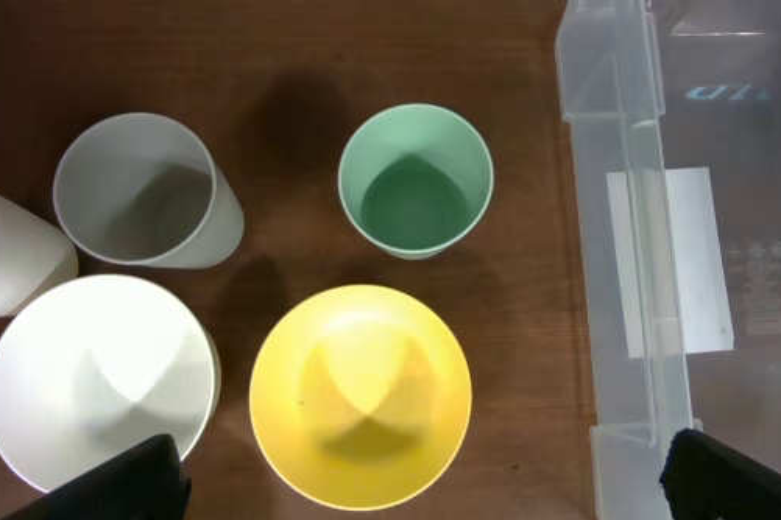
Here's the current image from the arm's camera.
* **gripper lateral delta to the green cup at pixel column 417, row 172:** 0.008 metres left
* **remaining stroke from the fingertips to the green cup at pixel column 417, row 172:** 0.254 metres
